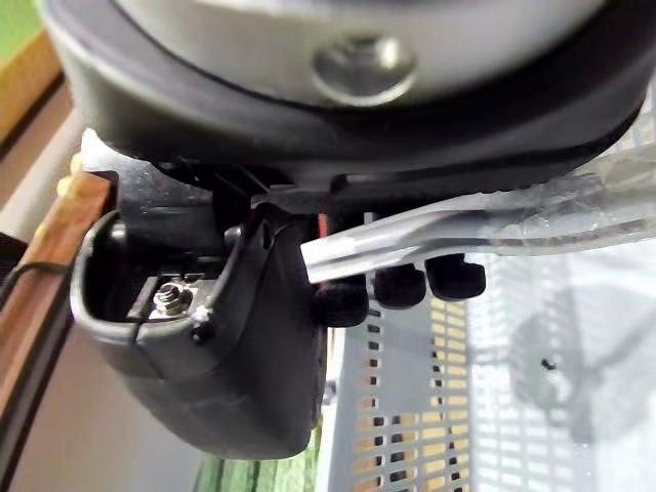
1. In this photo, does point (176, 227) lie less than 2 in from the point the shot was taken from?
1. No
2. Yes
1
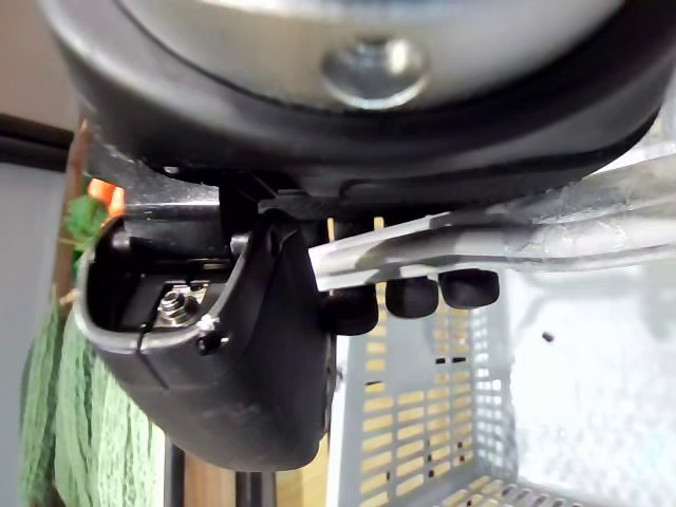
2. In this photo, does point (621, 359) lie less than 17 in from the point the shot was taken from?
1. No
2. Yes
2
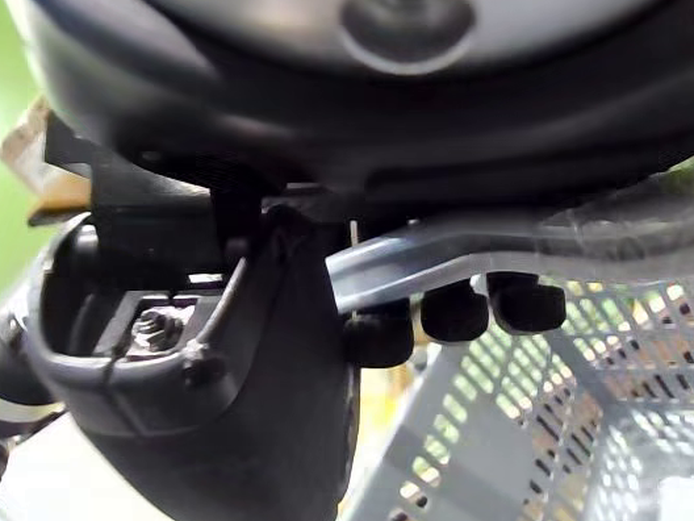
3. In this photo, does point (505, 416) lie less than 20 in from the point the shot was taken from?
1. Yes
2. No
1
